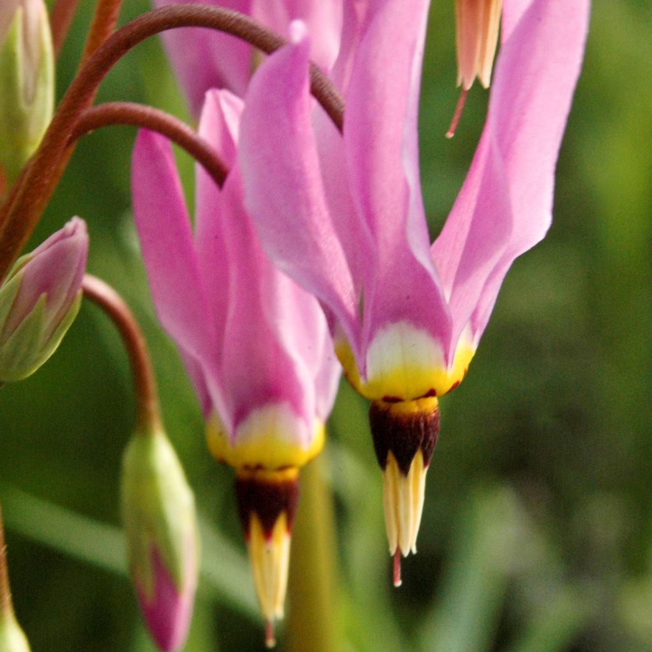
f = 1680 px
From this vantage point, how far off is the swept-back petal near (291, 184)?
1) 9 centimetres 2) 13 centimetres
1
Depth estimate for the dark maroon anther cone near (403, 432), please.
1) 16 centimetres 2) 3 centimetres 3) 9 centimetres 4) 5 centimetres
3
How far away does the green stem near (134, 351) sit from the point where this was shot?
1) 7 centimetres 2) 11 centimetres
2
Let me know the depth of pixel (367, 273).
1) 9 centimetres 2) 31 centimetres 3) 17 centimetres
1
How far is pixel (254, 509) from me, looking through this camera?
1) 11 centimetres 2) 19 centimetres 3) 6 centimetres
1
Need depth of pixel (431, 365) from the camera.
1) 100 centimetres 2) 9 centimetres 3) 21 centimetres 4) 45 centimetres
2
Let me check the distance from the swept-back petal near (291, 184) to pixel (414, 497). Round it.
2 centimetres.
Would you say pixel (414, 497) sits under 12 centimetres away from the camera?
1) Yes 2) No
1
